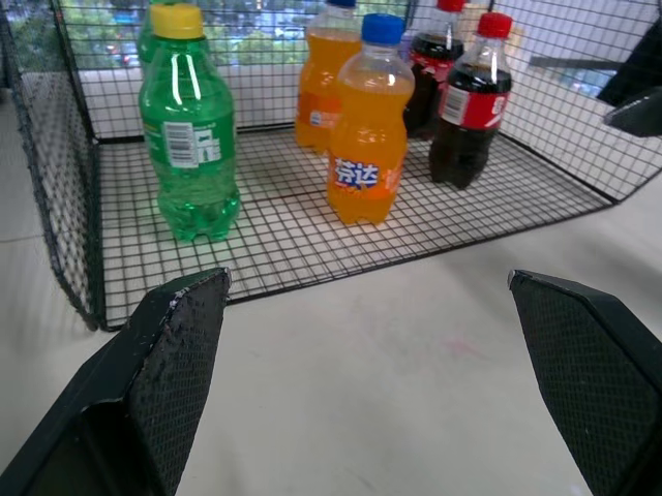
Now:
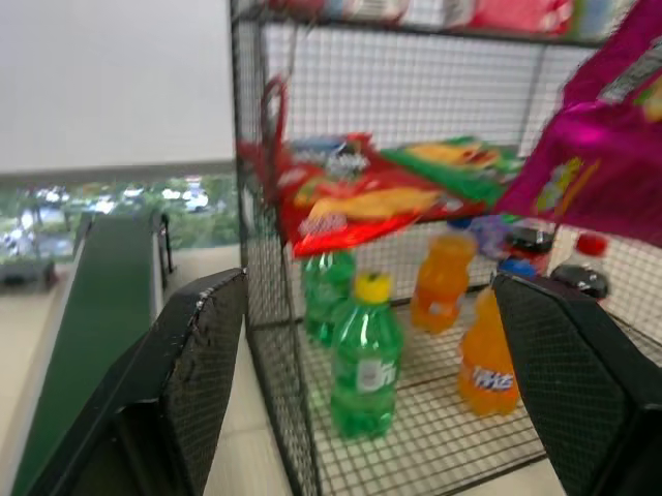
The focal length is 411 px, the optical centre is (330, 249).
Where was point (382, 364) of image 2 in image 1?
[194, 128]
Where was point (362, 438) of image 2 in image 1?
[200, 241]
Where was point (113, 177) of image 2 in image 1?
out of view
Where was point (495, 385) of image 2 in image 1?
[359, 181]
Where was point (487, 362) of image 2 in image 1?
[350, 152]
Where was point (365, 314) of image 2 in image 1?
[172, 59]
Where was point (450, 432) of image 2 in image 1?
[307, 238]
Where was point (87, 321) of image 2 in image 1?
out of view
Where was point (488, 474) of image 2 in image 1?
[338, 275]
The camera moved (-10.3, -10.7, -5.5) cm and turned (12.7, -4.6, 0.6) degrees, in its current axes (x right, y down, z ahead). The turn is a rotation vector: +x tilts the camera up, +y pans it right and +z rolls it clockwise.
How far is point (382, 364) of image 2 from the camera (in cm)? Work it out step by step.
Match in image 1: (194, 128)
Lens distortion: small
Without the rotation = (194, 128) rotated by (-12.7, 4.6, -0.6) degrees = (234, 225)
Disparity in x = 234 - 382 = -148 px
Pixels from centre = 234 - 330 = -96 px
Depth = (focal length × move right - pixels from centre × move ahead) / disparity = (411 × (-10.3) - (-96) × (-5.5)) / (-148) = (-4233.3 - 528) / (-148) = -4761.3 / (-148) = 32.2 cm
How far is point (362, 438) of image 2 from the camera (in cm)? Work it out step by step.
Match in image 1: (200, 241)
Lens distortion: small
Without the rotation = (200, 241) rotated by (-12.7, 4.6, -0.6) degrees = (234, 334)
Disparity in x = 234 - 362 = -128 px
Pixels from centre = 234 - 330 = -96 px
Depth = (focal length × move right - pixels from centre × move ahead) / disparity = (411 × (-10.3) - (-96) × (-5.5)) / (-128) = (-4233.3 - 528) / (-128) = -4761.3 / (-128) = 37.2 cm
